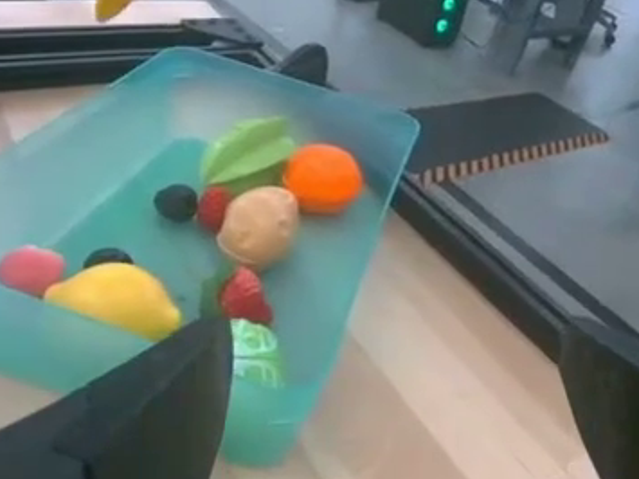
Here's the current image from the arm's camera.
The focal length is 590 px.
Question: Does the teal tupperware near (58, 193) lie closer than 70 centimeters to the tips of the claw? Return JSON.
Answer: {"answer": true}

